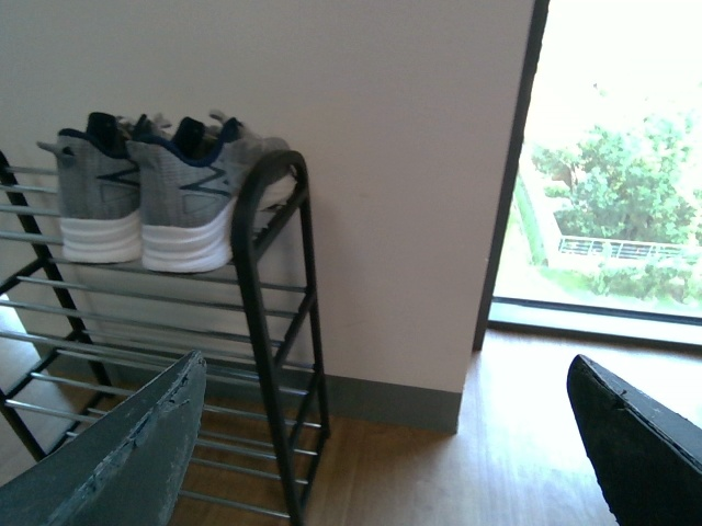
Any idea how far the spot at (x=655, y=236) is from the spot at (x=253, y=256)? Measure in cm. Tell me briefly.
About 109.1 centimeters.
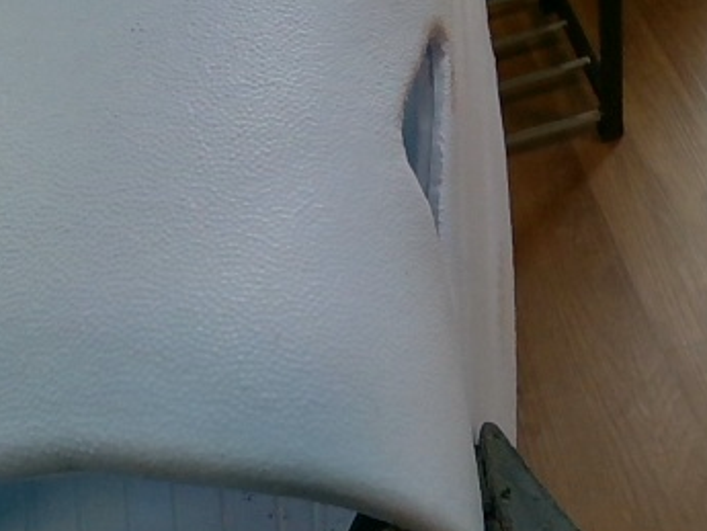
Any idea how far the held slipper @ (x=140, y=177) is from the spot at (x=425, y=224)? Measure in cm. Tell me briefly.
About 2.9 centimeters.
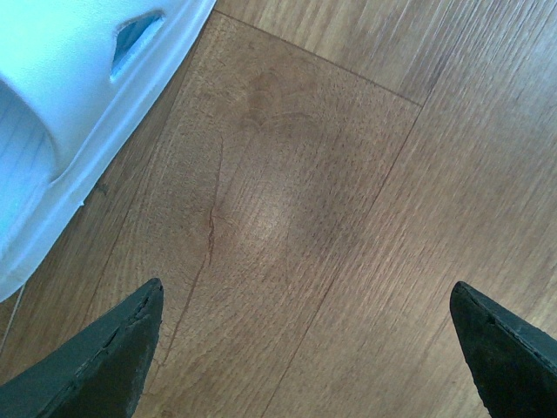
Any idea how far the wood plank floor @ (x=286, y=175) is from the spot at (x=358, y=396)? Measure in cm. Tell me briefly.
About 11.2 centimeters.
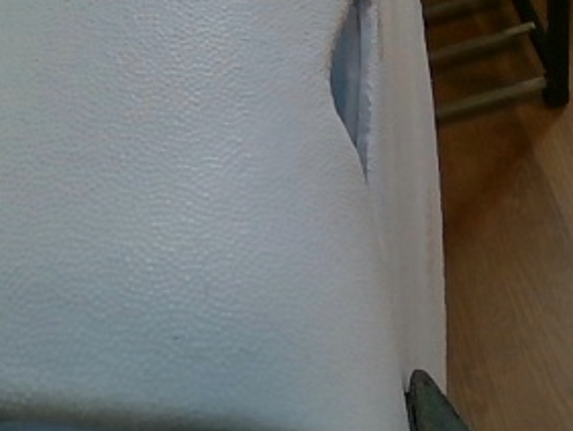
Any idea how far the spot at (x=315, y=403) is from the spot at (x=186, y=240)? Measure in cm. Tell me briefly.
About 1.8 centimeters.
